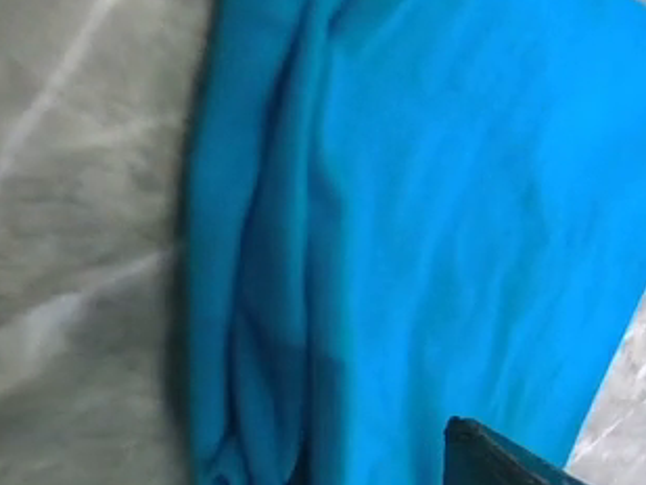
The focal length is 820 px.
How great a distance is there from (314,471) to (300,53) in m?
0.09

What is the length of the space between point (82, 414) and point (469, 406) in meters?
0.14

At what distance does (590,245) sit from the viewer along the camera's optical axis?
0.981 feet

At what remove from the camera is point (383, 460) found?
0.770 ft

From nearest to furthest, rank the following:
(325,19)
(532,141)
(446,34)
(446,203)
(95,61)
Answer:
(95,61) → (325,19) → (446,34) → (446,203) → (532,141)

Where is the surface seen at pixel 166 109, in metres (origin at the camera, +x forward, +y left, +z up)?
(0.160, 0.031, 0.026)

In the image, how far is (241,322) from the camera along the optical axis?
17.4 cm

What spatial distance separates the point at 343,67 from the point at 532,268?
12.2cm

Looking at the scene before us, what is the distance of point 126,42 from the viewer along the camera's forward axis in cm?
14.9

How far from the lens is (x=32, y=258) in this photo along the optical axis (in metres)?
0.15

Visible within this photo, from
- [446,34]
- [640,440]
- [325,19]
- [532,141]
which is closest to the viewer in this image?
[325,19]

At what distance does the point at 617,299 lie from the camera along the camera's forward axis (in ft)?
1.10

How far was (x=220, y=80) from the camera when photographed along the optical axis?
0.540 feet

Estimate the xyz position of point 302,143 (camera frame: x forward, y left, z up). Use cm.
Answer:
(16.7, 0.5, 1.9)

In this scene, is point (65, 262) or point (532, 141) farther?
point (532, 141)

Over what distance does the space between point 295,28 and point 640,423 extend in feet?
1.28

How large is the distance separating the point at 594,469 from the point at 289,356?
13.12 inches

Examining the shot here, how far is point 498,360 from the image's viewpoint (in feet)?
0.89

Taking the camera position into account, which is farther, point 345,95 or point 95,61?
point 345,95

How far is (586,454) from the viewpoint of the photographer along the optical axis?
1.404ft

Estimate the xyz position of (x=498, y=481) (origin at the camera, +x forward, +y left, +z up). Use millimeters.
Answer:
(118, -25, -34)

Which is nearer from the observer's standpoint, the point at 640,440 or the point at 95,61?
the point at 95,61

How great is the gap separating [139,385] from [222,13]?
8.1 cm
